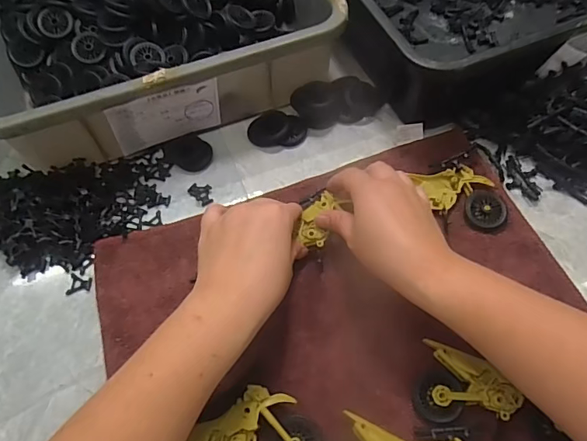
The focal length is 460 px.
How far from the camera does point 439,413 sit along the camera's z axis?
33.3 centimetres

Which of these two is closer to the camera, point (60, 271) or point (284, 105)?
point (60, 271)

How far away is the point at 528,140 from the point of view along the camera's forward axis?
45.7 cm

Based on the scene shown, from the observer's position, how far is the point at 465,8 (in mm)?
573

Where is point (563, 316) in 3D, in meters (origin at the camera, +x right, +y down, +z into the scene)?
(0.166, 0.059, 0.281)

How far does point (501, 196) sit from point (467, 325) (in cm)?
18.0

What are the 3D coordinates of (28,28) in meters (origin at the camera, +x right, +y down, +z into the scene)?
(-0.296, -0.214, 0.510)

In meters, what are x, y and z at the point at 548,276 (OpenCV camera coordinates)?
(0.224, 0.049, 0.401)

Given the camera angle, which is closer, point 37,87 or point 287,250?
point 287,250

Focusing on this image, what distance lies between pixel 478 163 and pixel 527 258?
0.345 feet

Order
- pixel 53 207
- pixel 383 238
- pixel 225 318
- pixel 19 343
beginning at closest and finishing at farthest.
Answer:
pixel 225 318, pixel 383 238, pixel 19 343, pixel 53 207

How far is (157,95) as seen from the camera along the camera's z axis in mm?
414

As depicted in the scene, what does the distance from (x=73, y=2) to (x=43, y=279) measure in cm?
32.3

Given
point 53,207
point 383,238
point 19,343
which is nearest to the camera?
point 383,238

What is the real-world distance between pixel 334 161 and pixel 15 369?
34.3 centimetres

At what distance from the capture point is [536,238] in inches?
16.29

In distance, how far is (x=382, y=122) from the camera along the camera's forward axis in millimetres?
496

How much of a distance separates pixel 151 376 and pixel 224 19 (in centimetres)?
40.8

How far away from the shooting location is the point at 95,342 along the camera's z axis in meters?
0.39

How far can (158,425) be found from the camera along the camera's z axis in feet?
0.87

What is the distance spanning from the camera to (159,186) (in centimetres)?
46.3

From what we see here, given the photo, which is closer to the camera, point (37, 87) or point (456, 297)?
point (456, 297)

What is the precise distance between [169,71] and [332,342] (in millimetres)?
274
